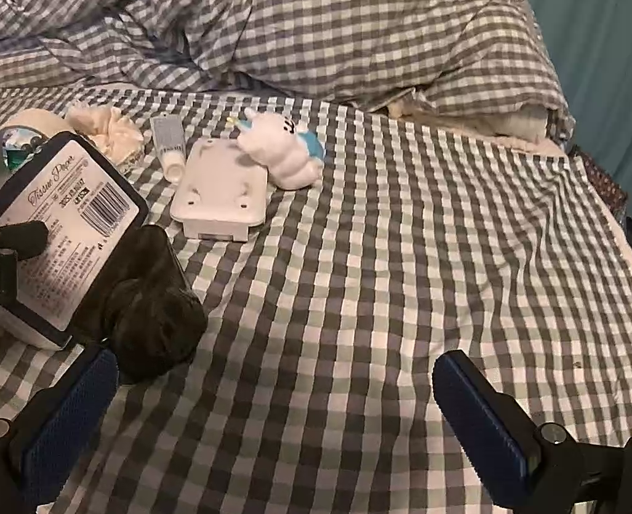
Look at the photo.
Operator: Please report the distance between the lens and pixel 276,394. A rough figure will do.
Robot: 0.18 metres
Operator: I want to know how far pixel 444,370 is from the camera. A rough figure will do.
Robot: 0.10 metres
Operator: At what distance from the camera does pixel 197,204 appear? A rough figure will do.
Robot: 0.24 metres
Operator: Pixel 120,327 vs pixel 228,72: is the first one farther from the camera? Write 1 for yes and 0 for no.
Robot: 0
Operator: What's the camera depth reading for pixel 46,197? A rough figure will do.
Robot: 0.17 metres
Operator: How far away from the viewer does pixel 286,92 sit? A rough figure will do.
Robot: 0.39 metres
